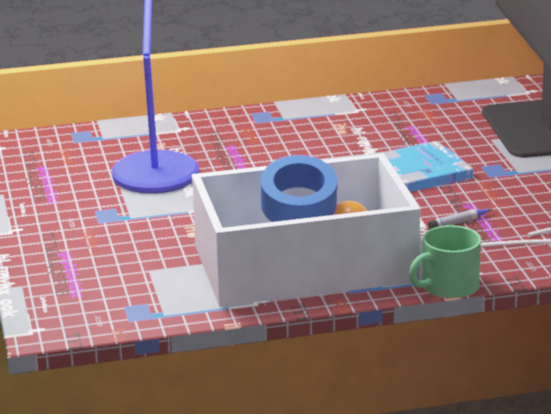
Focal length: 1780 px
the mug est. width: 0.1 m.
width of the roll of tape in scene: 0.1 m.
